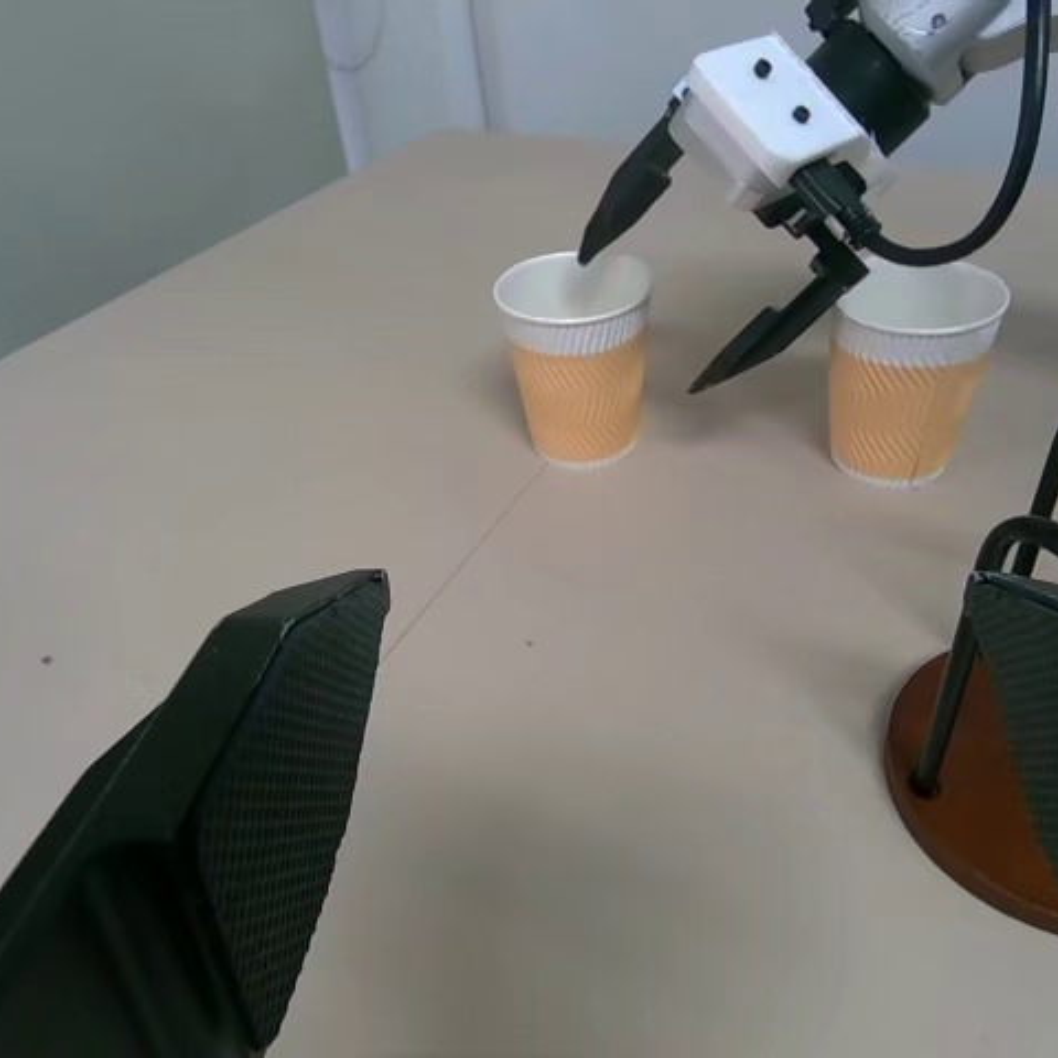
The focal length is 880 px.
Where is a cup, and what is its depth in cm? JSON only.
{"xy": [576, 320], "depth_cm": 36.1}
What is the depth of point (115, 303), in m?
0.632
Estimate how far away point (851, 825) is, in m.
0.270
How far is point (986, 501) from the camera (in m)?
0.376
